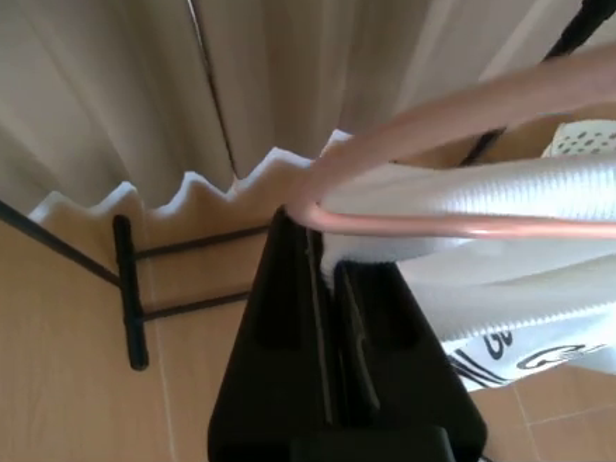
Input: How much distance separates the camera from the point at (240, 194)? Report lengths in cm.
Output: Approx. 127.3 cm.
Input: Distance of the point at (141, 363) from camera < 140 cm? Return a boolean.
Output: True
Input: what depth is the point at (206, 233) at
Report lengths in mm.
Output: Approx. 1227 mm.
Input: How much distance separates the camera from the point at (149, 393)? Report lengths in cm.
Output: Approx. 107.7 cm.
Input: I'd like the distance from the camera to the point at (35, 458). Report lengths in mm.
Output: Approx. 1007 mm.
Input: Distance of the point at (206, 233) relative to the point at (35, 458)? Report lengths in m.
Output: Approx. 0.659 m.
